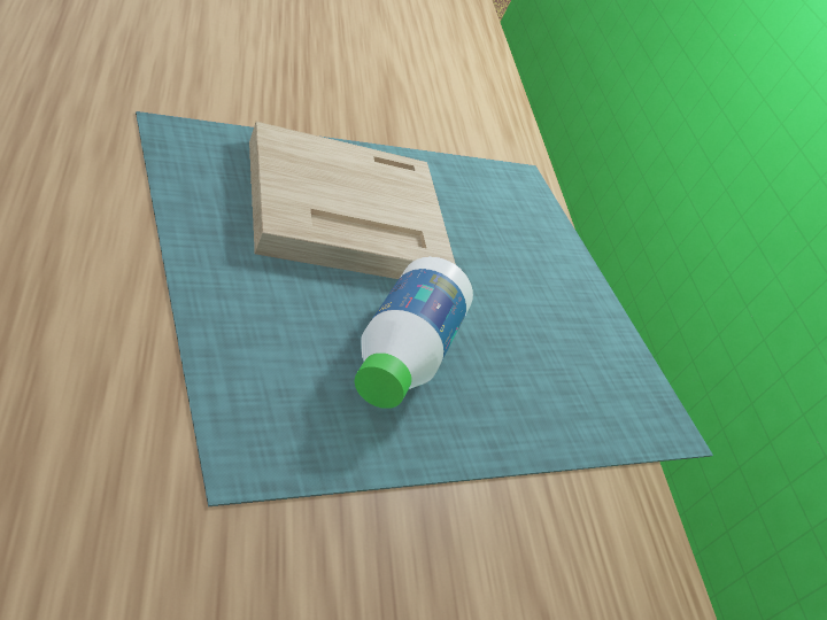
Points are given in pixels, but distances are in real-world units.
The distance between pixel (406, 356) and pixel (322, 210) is 14 centimetres.
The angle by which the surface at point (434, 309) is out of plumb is 79°.
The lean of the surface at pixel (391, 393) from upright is 0°.
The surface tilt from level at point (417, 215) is 0°.
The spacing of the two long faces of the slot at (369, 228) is 2 centimetres.
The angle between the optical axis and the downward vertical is 50°.
